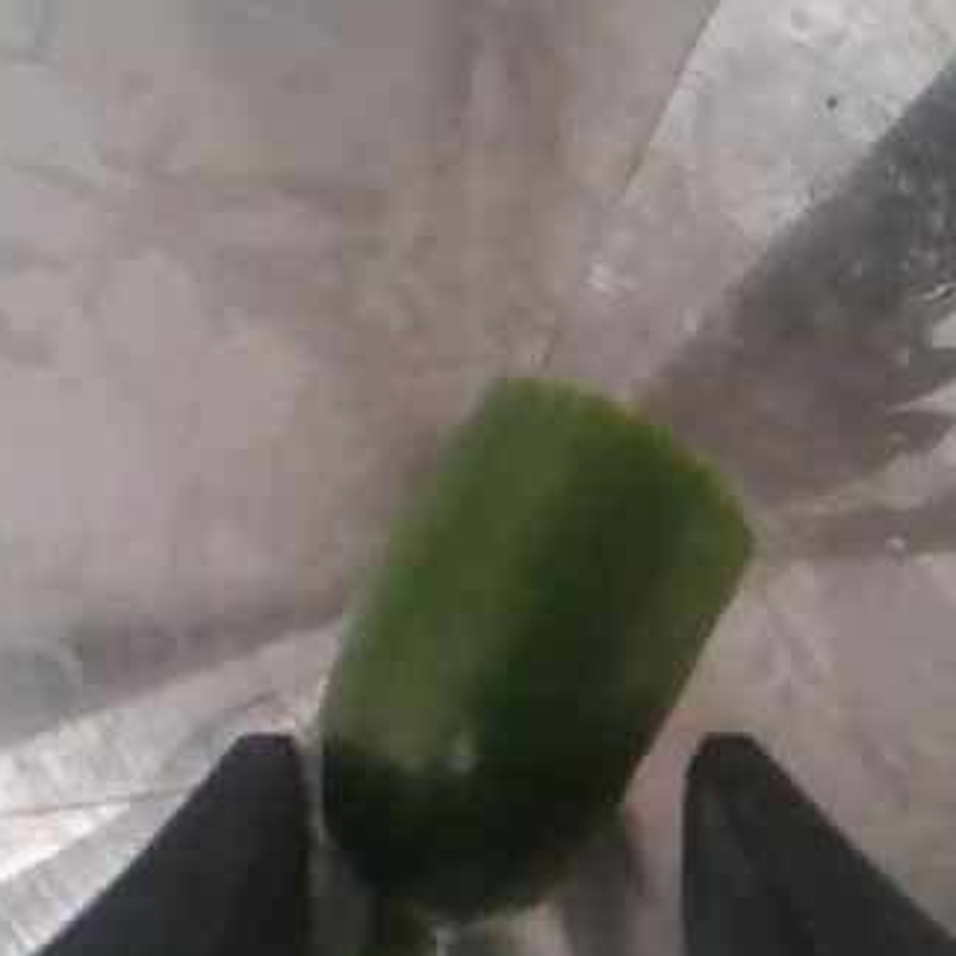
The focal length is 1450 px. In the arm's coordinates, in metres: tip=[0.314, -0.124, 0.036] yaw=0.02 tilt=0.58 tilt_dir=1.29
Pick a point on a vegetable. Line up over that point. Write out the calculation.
Vegetable: at (529, 641)
Where the gripper would land: (498, 841)
Error right in the image: about 0.000 m
Error up in the image: about 0.016 m
Image right, in the arm's axes = (cos(yaw), sin(yaw)) = (cos(0.02), sin(0.02)) = (1.000, 0.020)
Image up, in the arm's axes = (-sin(yaw), cos(yaw)) = (-0.020, 1.000)
Move = error right * image right + error up * image up = 0.000 * (1.000, 0.020) + 0.016 * (-0.020, 1.000) = (0.000, 0.016) m
Goal = tip + move = (0.314, -0.124) + (0.000, 0.016) = (0.314, -0.108) m
Length of the move = sqrt(0.000^2 + 0.016^2) = 0.016 m
Lined up already (within 0.02 m)? 0.016 < 0.02, so yes
